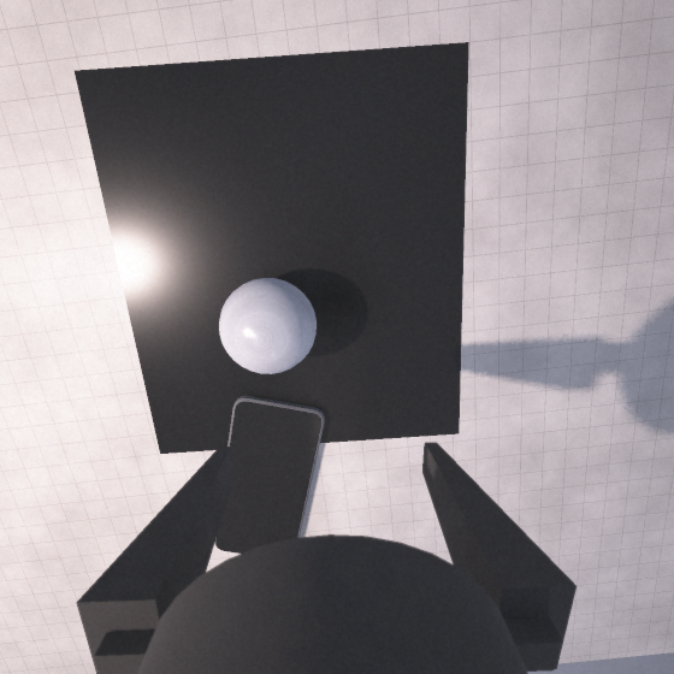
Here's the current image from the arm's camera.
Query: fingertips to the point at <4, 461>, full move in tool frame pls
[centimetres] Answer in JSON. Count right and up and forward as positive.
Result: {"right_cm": -27.7, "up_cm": -10.1, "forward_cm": 14.8}
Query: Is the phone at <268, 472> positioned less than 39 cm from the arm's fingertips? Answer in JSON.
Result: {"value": true}
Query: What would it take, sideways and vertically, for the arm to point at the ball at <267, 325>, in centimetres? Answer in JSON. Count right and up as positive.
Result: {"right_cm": -3.6, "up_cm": 3.6}
